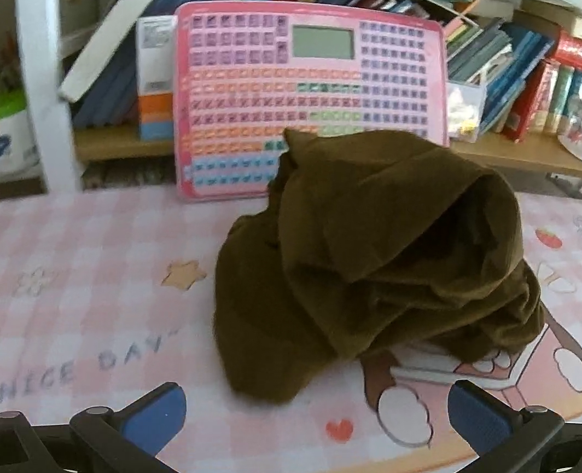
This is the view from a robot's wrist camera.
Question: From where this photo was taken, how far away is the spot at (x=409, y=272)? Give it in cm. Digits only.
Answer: 20.6

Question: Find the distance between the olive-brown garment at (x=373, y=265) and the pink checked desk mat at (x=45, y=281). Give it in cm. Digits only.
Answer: 27.7

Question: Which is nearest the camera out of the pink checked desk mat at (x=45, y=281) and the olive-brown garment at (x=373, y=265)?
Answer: olive-brown garment

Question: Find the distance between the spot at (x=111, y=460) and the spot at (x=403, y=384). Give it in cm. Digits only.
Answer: 22.2

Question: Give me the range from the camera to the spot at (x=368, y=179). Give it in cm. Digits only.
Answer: 21.1

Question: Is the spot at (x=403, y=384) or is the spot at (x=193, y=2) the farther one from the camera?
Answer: spot at (x=193, y=2)

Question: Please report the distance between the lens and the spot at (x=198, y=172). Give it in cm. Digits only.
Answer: 40.6

